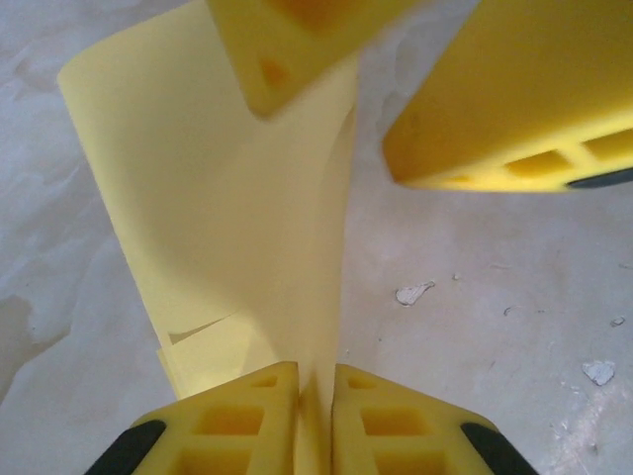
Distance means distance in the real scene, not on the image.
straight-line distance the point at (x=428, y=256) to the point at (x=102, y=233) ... 10.6 cm.
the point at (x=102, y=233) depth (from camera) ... 12.8 cm.
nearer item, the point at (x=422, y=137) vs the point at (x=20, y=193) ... The point at (x=422, y=137).
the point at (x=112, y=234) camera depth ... 12.8 cm.
